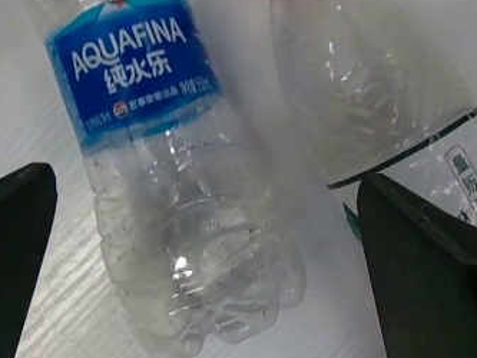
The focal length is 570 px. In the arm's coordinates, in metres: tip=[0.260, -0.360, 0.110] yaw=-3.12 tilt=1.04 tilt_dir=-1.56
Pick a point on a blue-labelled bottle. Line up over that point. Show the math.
Blue-labelled bottle: pixel (199, 252)
Going straight down, the gripper lands at: (207, 190)
Error right in the image ~ -0.002 m
Error up in the image ~ -0.022 m
Image right, in the arm's axes = (cos(yaw), sin(yaw)) = (cos(-3.12), sin(-3.12)) = (-1.000, -0.022)
Image up, in the arm's axes = (-sin(yaw), cos(yaw)) = (0.022, -1.000)
Move = error right * image right + error up * image up = -0.002 * (-1.000, -0.022) + (-0.022) * (0.022, -1.000) = (0.002, 0.022) m
Target = tip + move = (0.260, -0.360) + (0.002, 0.022) = (0.262, -0.338) m
Distance to move = sqrt(0.002**2 + 0.022**2) = 0.022 m
Lined up already (within 0.02 m)? 0.022 >= 0.02, so no
